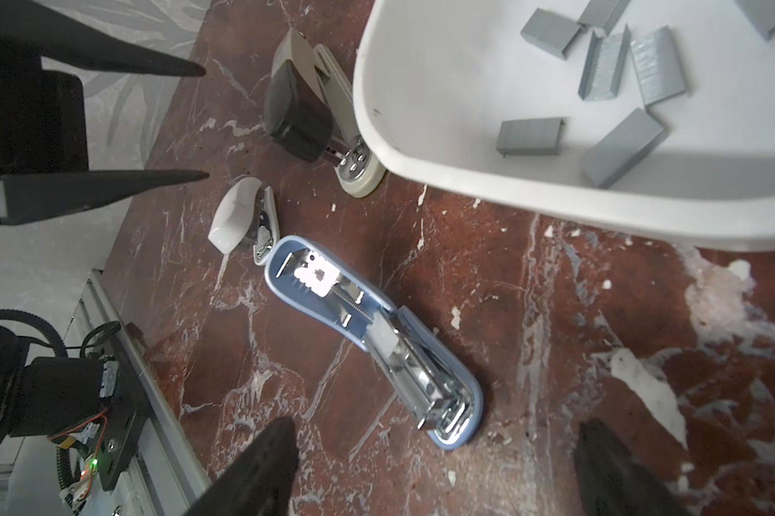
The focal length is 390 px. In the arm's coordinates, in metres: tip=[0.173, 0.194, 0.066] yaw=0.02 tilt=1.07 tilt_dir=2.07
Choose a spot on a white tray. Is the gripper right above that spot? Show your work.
White tray: pixel (669, 207)
Spot straight below the gripper: (532, 424)
Error right in the picture ≈ 0.063 m
Error up in the picture ≈ 0.036 m
Picture right, in the arm's axes = (cos(yaw), sin(yaw)) = (cos(0.02), sin(0.02)) = (1.000, 0.020)
Picture up, in the arm's axes = (-sin(yaw), cos(yaw)) = (-0.020, 1.000)
Move = error right · picture right + error up · picture up = 0.063 · (1.000, 0.020) + 0.036 · (-0.020, 1.000) = (0.062, 0.037) m
Goal = tip + move = (0.173, 0.194) + (0.062, 0.037) = (0.235, 0.231) m
Length of the move = √(0.062² + 0.037²) = 0.072 m
Lined up (within 0.02 m)? 0.072 ≥ 0.02, so no
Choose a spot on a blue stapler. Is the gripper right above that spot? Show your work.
Blue stapler: pixel (371, 339)
Spot straight below the gripper: (532, 424)
Error right in the picture ≈ -0.064 m
Error up in the picture ≈ 0.031 m
Picture right, in the arm's axes = (cos(yaw), sin(yaw)) = (cos(0.02), sin(0.02)) = (1.000, 0.020)
Picture up, in the arm's axes = (-sin(yaw), cos(yaw)) = (-0.020, 1.000)
Move = error right · picture right + error up · picture up = -0.064 · (1.000, 0.020) + 0.031 · (-0.020, 1.000) = (-0.065, 0.030) m
Goal = tip + move = (0.173, 0.194) + (-0.065, 0.030) = (0.108, 0.224) m
Length of the move = √((-0.065)² + 0.030²) = 0.072 m
Lined up (within 0.02 m)? 0.072 ≥ 0.02, so no
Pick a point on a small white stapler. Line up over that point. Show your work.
Small white stapler: pixel (236, 215)
Spot straight below the gripper: (532, 424)
Error right in the picture ≈ -0.180 m
Error up in the picture ≈ 0.115 m
Picture right, in the arm's axes = (cos(yaw), sin(yaw)) = (cos(0.02), sin(0.02)) = (1.000, 0.020)
Picture up, in the arm's axes = (-sin(yaw), cos(yaw)) = (-0.020, 1.000)
Move = error right · picture right + error up · picture up = -0.180 · (1.000, 0.020) + 0.115 · (-0.020, 1.000) = (-0.182, 0.111) m
Goal = tip + move = (0.173, 0.194) + (-0.182, 0.111) = (-0.009, 0.305) m
Length of the move = √((-0.182)² + 0.111²) = 0.213 m
Lined up before the move (within 0.02 m)? 0.213 ≥ 0.02, so no
